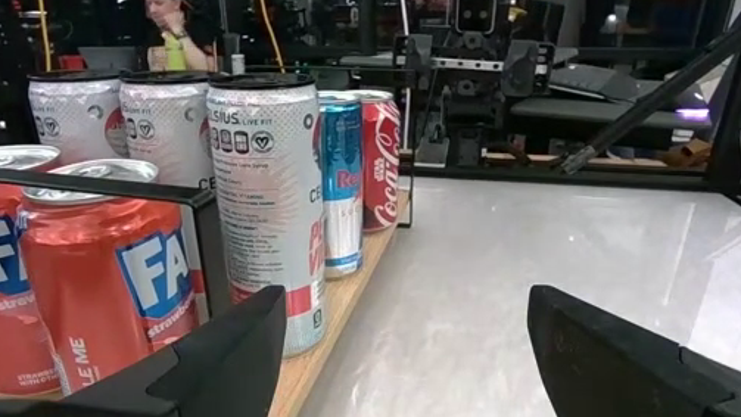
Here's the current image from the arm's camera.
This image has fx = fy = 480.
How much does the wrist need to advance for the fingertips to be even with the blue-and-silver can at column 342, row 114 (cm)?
23.0 cm
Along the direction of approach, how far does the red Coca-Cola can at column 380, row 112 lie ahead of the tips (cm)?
31.7 cm
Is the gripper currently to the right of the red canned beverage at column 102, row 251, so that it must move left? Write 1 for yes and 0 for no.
1
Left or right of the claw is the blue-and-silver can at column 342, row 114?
left
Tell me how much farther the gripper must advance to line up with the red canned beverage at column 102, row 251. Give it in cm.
7.2 cm
